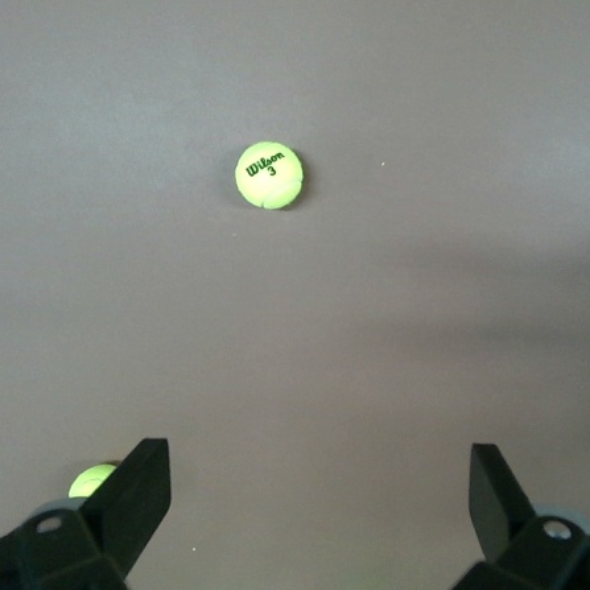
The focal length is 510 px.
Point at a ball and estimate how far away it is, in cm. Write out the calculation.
Location: (267, 173)
Opposite edges: (245, 151), (293, 199)
Size in pixels = sqrt((293 - 245)^2 + (199 - 151)^2) = 68 px
Real size: about 6.7 cm
Distance from the camera = focal length * real size / size in pixels = 510 * 6.7 / 68 = 50.2 cm
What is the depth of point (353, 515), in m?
0.642
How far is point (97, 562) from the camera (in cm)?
9.5
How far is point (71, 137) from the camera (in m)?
0.555
